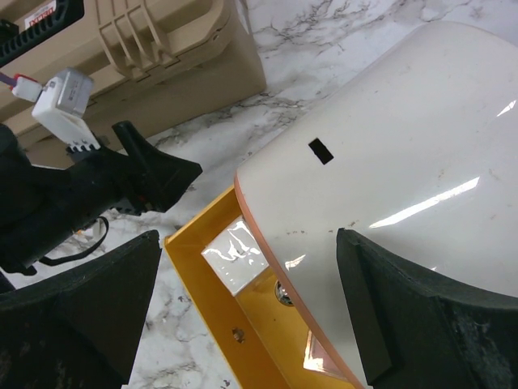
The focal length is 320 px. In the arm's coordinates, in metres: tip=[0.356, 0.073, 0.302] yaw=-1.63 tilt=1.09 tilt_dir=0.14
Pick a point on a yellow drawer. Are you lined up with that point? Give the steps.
Yellow drawer: pixel (260, 334)
Spot straight below the gripper: (274, 241)
Offset right in the picture: about -0.071 m
Offset up in the picture: about -0.088 m
Picture right, in the arm's axes = (cos(yaw), sin(yaw)) = (cos(-1.63), sin(-1.63)) = (-0.059, -0.998)
Picture up, in the arm's axes = (-sin(yaw), cos(yaw)) = (0.998, -0.059)
Move = offset right * picture right + offset up * picture up = -0.071 * (-0.059, -0.998) + (-0.088) * (0.998, -0.059) = (-0.084, 0.076) m
Goal = tip + move = (0.356, 0.073) + (-0.084, 0.076) = (0.272, 0.149) m
Length of the move = sqrt((-0.084)^2 + 0.076^2) = 0.113 m
Lined up (within 0.02 m)? 0.113 >= 0.02, so no
